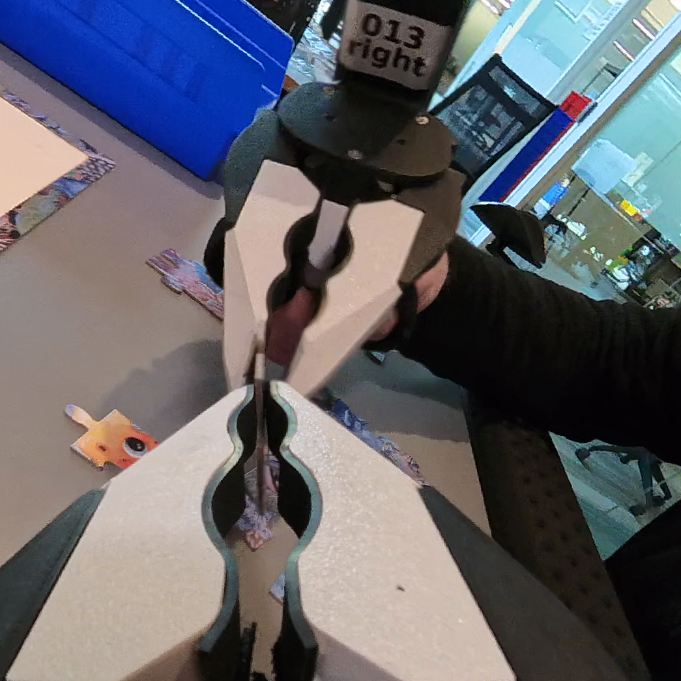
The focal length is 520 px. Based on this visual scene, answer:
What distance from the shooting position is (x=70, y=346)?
0.251 meters

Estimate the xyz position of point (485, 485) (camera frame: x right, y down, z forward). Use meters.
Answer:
(0.109, 0.116, 0.408)

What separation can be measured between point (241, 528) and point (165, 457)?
15.2 centimetres

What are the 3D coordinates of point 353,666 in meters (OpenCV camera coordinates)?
(0.002, 0.041, 0.060)

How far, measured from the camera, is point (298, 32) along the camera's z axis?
1.702m

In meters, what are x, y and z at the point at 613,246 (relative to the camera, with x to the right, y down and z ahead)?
(1.998, -0.607, 4.522)

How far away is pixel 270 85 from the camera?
0.629m

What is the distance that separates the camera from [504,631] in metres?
0.067

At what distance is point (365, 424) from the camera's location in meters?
0.371

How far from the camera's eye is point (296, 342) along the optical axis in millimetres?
246

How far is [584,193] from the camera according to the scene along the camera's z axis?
15.143 feet

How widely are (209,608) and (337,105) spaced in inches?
8.67

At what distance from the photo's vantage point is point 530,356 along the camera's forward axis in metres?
0.435

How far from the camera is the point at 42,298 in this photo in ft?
0.863
